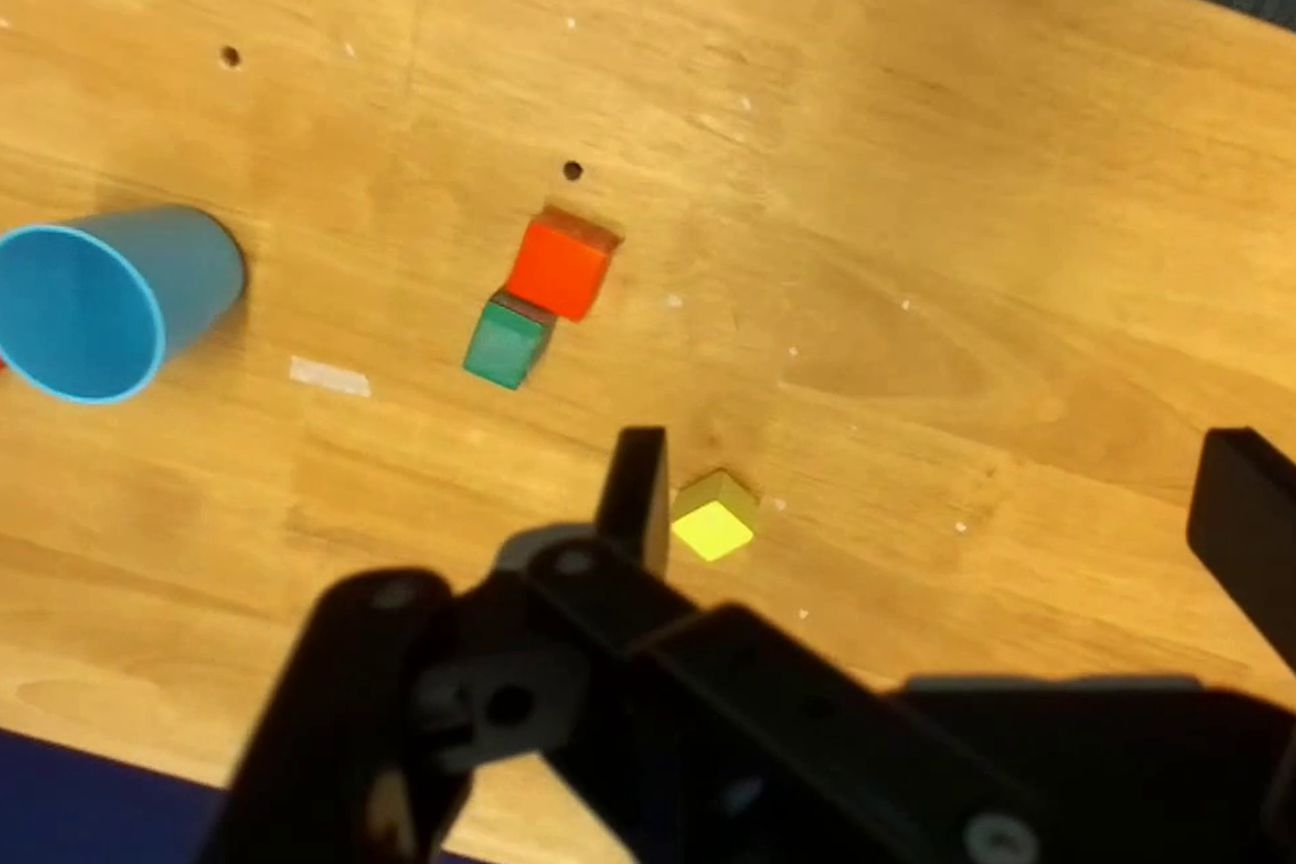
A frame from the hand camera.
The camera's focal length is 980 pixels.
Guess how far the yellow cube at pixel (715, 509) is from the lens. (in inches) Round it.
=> Around 19 inches.
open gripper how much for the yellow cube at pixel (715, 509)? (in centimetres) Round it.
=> Around 4 centimetres.
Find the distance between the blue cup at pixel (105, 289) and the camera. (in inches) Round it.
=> Around 19 inches.
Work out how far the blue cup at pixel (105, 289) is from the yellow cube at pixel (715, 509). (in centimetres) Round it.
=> Around 31 centimetres.
